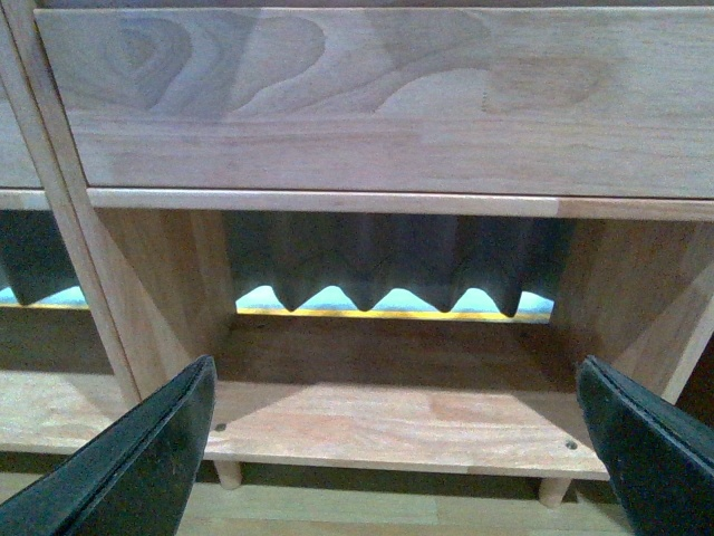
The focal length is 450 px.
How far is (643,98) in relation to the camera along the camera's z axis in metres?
0.318

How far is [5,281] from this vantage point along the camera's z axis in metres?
0.810

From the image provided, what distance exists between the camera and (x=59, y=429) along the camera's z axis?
1.869 feet

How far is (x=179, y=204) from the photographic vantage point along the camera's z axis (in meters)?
0.385

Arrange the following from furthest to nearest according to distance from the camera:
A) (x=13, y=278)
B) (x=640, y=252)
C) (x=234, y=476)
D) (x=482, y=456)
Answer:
1. (x=13, y=278)
2. (x=234, y=476)
3. (x=482, y=456)
4. (x=640, y=252)

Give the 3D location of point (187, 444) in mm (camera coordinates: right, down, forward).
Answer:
(-33, 34, 87)

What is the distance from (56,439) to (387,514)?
0.462 meters

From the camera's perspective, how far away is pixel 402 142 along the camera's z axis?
0.343 metres

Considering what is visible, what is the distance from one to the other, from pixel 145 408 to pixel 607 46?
13.92 inches

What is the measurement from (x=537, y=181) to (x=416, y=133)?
0.104 m

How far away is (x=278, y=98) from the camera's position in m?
0.334

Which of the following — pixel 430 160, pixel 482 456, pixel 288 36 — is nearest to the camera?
pixel 288 36

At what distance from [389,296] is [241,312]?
0.296 meters

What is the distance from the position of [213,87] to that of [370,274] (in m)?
0.548

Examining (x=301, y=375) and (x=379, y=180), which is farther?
(x=301, y=375)

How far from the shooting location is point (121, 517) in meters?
0.068

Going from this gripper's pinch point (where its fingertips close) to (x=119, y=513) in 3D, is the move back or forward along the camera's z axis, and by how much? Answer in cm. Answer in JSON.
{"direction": "back", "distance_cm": 3.3}

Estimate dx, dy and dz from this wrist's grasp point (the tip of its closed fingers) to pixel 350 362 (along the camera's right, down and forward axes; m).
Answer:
(-0.018, 0.121, 0.619)

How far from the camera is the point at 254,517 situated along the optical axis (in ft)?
2.141

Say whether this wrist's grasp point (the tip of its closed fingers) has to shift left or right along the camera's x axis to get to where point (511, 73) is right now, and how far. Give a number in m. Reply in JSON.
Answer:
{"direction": "right", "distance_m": 0.102}

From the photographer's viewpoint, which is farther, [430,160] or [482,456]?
[482,456]

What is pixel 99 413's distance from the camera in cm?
58.9

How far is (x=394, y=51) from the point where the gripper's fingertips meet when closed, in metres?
0.275

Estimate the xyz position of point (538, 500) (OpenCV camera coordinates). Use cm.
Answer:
(27.4, 34.4, 66.6)

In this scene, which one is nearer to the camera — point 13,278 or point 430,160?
point 430,160

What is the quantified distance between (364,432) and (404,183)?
0.364 metres

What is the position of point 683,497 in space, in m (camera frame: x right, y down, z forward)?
(0.054, 0.037, 0.072)
